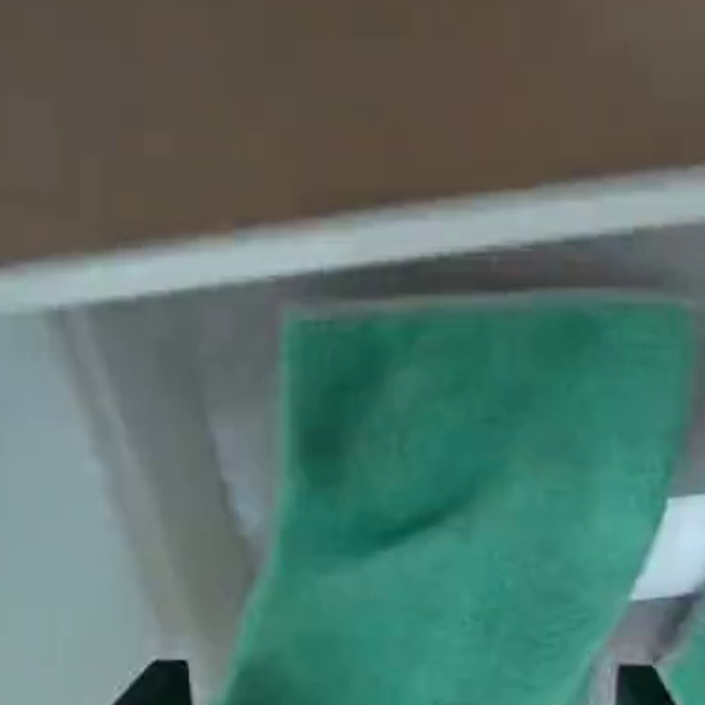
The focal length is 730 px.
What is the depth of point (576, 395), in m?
0.185
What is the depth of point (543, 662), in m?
0.193
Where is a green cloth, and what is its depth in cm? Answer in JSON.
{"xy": [477, 455], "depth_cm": 18.8}
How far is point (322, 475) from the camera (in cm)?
18.6
